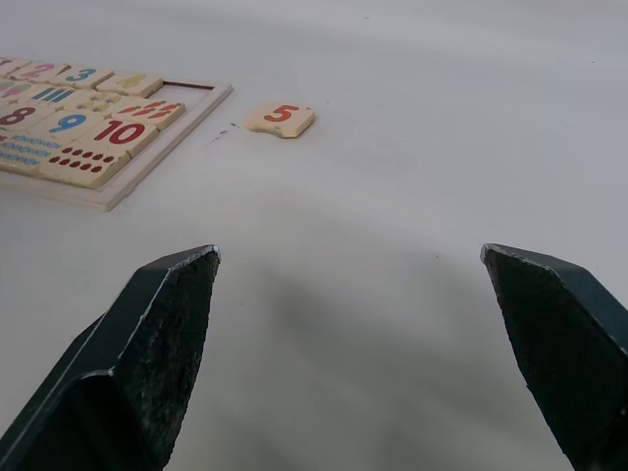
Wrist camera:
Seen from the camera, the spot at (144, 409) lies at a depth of 61 millimeters.
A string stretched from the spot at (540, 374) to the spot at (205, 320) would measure 74 millimeters.
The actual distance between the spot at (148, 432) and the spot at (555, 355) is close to 75 millimeters.
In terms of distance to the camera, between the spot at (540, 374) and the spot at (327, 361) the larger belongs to the spot at (327, 361).
